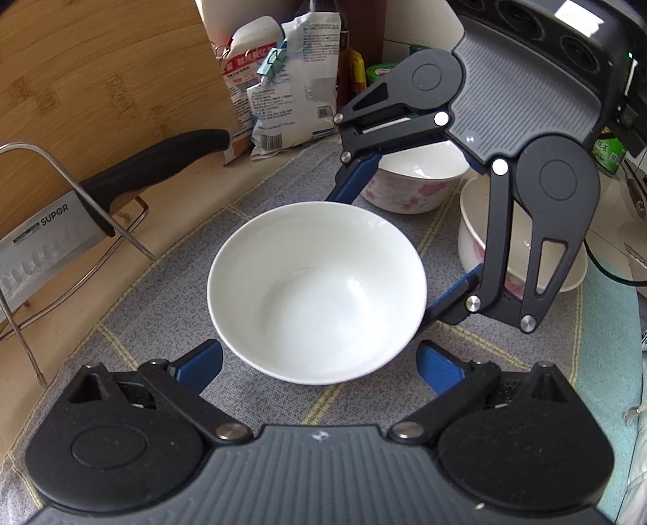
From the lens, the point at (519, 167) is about 103 mm away.
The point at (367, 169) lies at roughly 166 mm from the camera.
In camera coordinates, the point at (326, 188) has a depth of 269 mm.
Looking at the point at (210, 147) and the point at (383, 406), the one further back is the point at (210, 147).
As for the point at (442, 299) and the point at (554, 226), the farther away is the point at (442, 299).
